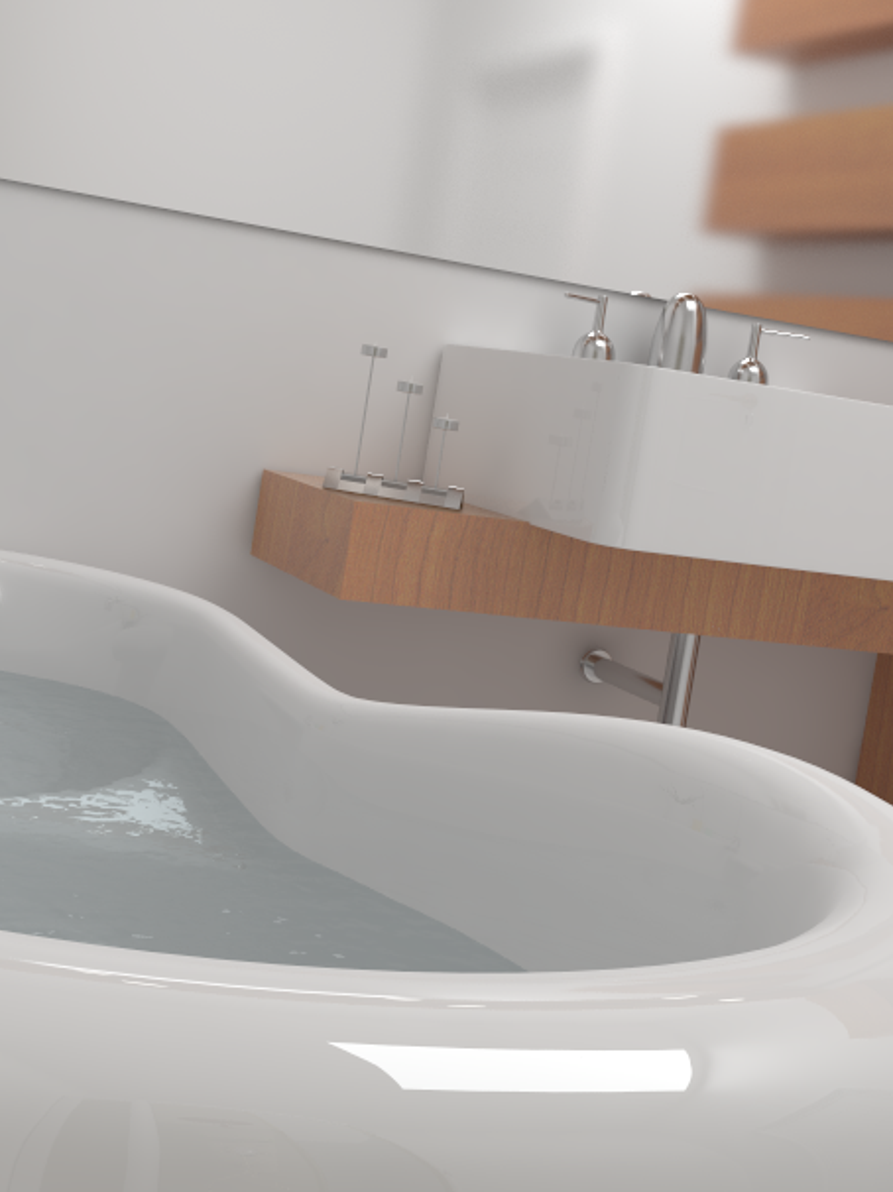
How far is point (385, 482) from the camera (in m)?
2.262
